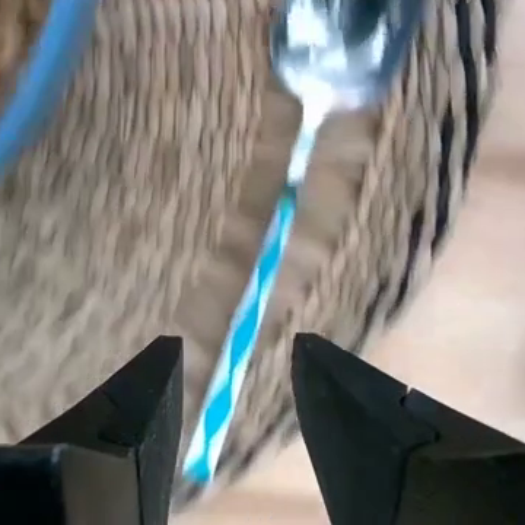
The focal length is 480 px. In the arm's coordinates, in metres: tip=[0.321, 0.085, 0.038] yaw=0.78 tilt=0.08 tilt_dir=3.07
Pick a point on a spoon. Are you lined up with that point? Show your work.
Spoon: at (340, 38)
Where the gripper would land: (239, 280)
Offset right in the image ≈ 0.026 m
Offset up in the image ≈ 0.072 m
Image right, in the arm's axes = (cos(yaw), sin(yaw)) = (cos(0.78), sin(0.78)) = (0.711, 0.703)
Image up, in the arm's axes = (-sin(yaw), cos(yaw)) = (-0.703, 0.711)
Move = offset right × image right + offset up × image up = 0.026 × (0.711, 0.703) + 0.072 × (-0.703, 0.711) = (-0.032, 0.069) m
Target = tip + move = (0.321, 0.085) + (-0.032, 0.069) = (0.289, 0.154) m
Distance to move = √((-0.032)² + 0.069²) = 0.076 m
Lined up (within 0.02 m)? 0.076 ≥ 0.02, so no
